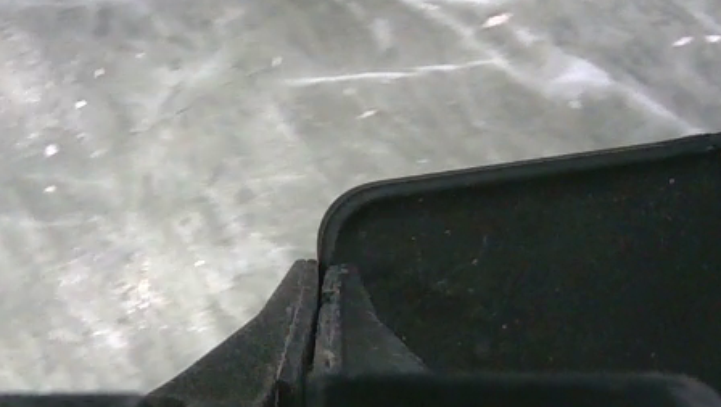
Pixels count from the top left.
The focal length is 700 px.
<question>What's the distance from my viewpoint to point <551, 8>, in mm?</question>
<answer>196 mm.</answer>
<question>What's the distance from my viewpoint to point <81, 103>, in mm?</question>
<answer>196 mm.</answer>
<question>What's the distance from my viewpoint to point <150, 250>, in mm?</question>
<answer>194 mm.</answer>
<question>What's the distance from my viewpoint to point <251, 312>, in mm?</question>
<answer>193 mm.</answer>
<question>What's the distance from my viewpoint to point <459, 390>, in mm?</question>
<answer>34 mm.</answer>
